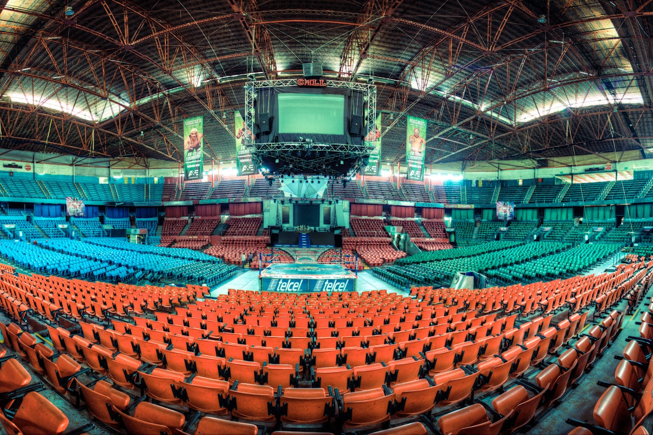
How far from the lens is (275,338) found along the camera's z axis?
5570 millimetres

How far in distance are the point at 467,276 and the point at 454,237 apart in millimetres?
28442

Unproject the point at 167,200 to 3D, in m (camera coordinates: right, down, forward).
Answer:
(-24.26, -2.56, 41.34)

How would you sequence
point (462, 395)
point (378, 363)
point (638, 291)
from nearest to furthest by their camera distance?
1. point (462, 395)
2. point (378, 363)
3. point (638, 291)

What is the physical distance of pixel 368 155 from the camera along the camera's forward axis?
14.7 metres

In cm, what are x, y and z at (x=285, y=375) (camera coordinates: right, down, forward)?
(-60, 234, 403)

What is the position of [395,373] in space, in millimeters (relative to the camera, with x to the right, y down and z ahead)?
(1061, 2396, 4176)

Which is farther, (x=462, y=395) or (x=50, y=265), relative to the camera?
(x=50, y=265)

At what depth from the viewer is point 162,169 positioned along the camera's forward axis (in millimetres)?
43500

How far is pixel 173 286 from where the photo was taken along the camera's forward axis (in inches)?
519

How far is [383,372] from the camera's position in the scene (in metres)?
4.04

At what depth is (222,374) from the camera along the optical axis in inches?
165

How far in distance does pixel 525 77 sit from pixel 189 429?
2911 centimetres

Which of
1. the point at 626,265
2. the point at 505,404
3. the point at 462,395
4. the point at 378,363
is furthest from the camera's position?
the point at 626,265

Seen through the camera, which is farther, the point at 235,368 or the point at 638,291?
the point at 638,291

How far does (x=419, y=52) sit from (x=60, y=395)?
2479cm

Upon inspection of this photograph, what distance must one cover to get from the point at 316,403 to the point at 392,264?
77.3 feet

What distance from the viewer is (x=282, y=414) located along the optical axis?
3.26 m

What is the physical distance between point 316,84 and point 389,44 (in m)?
10.3

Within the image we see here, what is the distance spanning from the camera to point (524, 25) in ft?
54.2

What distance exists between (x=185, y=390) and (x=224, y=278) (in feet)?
54.0

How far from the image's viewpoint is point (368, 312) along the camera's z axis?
27.8 feet
